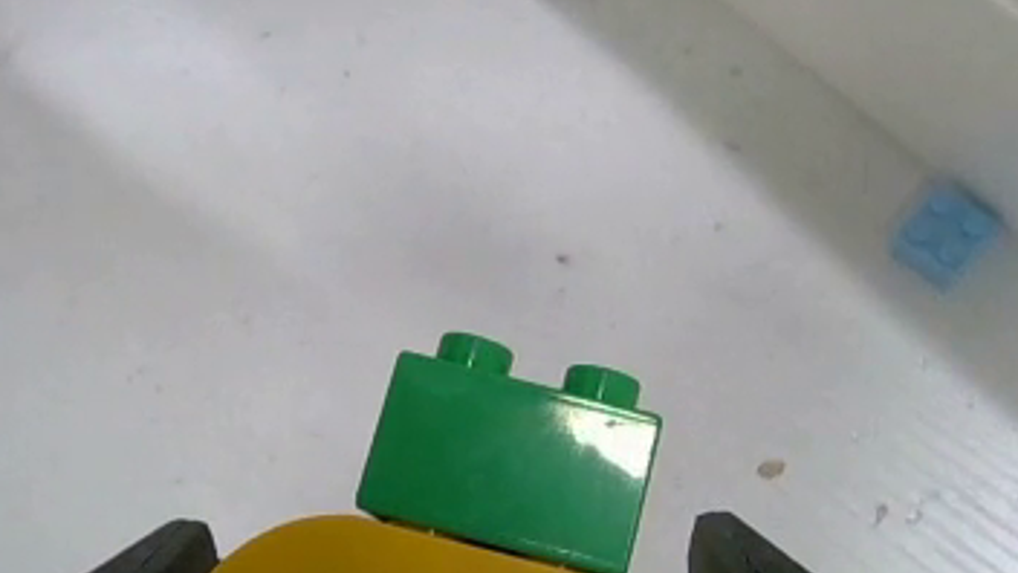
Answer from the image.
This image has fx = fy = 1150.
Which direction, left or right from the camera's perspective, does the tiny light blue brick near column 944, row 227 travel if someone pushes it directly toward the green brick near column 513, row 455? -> Left
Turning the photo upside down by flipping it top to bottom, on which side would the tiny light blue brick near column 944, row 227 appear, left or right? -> Right
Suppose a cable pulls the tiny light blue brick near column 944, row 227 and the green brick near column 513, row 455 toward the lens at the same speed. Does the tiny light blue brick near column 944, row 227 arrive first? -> No
